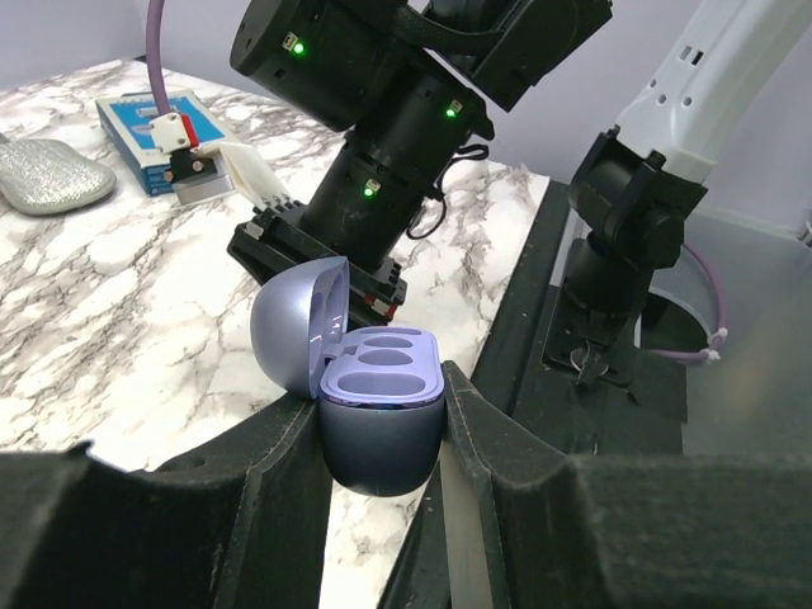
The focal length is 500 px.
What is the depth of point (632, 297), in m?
0.418
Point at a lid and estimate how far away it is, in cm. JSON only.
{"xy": [300, 311], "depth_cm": 9.8}
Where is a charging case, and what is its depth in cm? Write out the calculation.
Pixel: (373, 379)
Endpoints: (291, 268), (429, 475)
Span in the image = √((429 - 291)² + (475 - 268)²) = 249 px
Physical span ≈ 5.3 cm
Depth = focal length · physical span / span in the image = 500 · 5.3 / 249 = 10.6 cm
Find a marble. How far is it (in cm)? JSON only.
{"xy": [124, 297], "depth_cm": 39.2}
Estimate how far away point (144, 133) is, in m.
0.540
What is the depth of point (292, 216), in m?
0.275
